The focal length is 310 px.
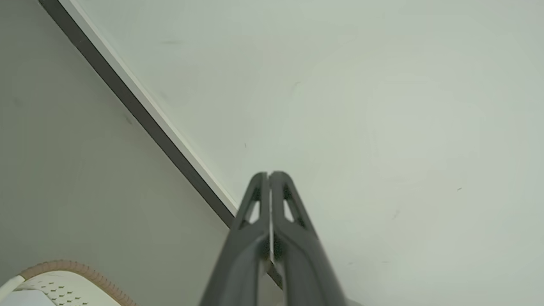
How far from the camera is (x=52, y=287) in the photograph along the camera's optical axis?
358 millimetres

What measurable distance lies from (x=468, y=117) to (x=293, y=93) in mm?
362

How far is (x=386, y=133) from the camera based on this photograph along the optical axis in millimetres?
686

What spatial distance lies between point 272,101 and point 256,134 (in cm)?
9.1

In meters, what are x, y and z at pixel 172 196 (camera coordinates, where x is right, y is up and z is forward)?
(-0.243, -0.108, 0.754)

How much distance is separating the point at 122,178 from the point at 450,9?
703 millimetres

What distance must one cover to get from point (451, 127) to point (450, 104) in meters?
0.053

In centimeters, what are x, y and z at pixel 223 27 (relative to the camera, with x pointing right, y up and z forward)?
(-9.5, 24.5, 60.7)

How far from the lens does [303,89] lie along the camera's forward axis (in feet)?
2.147

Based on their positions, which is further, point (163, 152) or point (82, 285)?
point (163, 152)

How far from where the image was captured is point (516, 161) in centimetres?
67.9

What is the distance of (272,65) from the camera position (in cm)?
63.6

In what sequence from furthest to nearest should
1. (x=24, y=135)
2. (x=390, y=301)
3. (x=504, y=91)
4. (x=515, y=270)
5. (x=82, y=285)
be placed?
1. (x=390, y=301)
2. (x=515, y=270)
3. (x=504, y=91)
4. (x=24, y=135)
5. (x=82, y=285)

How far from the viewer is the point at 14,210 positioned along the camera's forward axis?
0.440m

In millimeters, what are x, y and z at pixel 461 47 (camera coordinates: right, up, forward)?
(349, 195, 575)

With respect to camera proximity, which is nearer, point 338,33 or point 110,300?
point 110,300

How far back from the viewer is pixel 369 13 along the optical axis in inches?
22.25

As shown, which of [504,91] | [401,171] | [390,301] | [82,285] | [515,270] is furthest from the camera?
[390,301]

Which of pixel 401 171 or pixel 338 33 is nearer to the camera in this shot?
pixel 338 33

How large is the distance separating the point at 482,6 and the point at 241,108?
0.486m

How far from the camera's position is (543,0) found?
0.516 meters

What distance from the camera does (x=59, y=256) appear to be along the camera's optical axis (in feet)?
1.547

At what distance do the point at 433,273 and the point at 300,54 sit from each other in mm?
736
